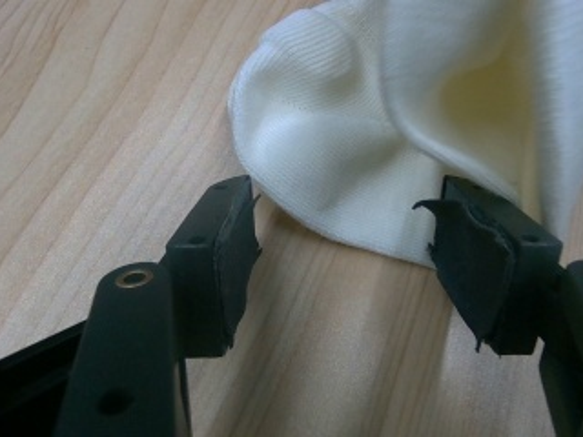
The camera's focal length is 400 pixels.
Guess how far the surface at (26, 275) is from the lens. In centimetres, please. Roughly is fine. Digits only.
11
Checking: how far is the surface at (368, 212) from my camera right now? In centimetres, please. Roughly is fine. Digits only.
10
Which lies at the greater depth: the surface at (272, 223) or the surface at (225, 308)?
surface at (272, 223)
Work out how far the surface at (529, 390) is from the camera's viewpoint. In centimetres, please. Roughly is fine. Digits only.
9
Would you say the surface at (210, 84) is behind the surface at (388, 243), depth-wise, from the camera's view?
yes
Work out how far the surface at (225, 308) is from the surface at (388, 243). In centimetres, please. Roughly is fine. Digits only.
5
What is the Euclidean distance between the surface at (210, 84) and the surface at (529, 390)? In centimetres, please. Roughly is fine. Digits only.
13
